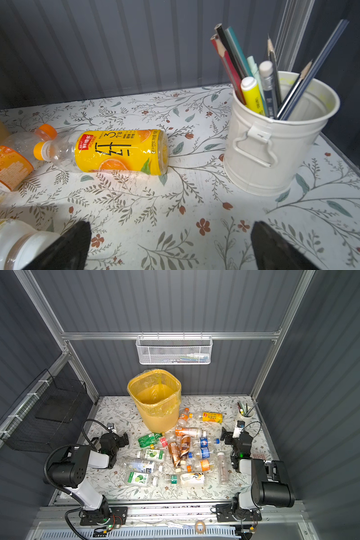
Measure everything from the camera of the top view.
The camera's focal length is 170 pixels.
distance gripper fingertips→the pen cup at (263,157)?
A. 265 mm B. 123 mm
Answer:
B
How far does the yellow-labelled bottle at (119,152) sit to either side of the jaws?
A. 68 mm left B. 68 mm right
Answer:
A
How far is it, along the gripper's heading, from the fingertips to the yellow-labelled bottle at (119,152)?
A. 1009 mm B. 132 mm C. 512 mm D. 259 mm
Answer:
B
